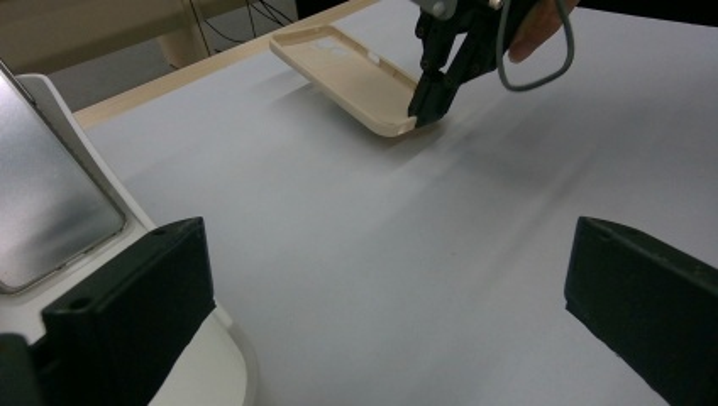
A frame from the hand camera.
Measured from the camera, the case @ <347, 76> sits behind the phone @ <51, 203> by 4 in.
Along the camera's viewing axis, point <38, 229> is 9 in out.
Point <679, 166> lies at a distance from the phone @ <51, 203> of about 17 in.
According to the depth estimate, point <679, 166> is 11 in from the camera.
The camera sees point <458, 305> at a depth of 8 in.
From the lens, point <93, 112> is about 17 in away.
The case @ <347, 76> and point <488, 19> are 6 in apart.
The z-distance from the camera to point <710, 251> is 9 in.
